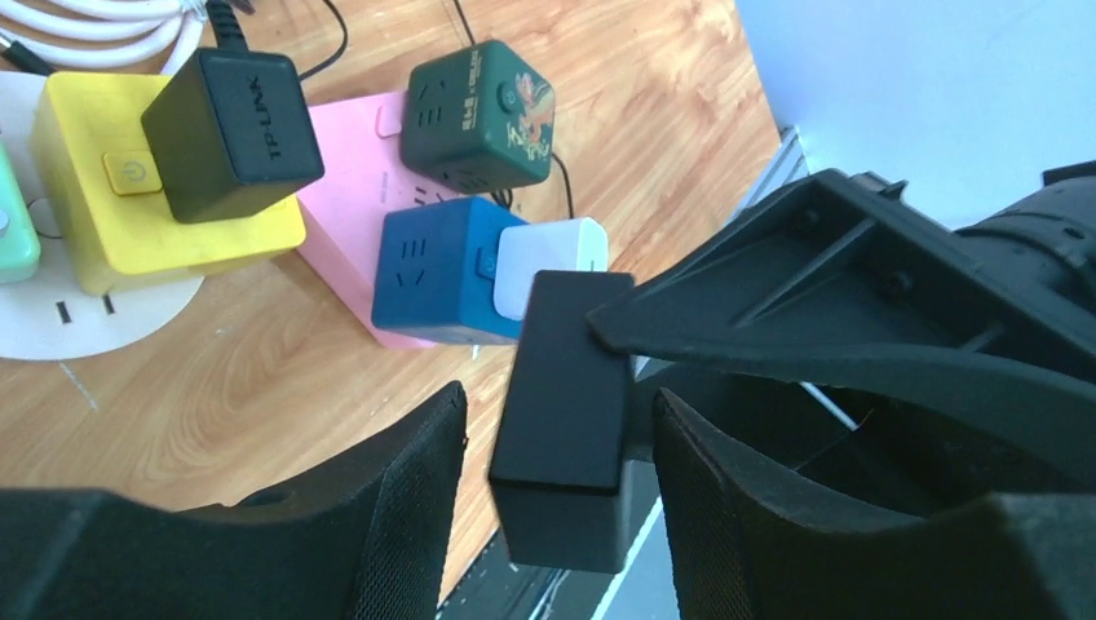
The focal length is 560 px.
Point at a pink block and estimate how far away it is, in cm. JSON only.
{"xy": [367, 187], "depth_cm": 26.8}
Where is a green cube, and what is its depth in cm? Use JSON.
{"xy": [481, 100], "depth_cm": 25.4}
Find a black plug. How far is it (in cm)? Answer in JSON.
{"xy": [226, 122], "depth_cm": 13.7}
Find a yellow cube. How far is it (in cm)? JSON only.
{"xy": [135, 251], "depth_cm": 16.2}
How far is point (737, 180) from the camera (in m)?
0.634
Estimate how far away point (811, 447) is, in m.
0.175
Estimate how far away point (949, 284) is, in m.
0.135
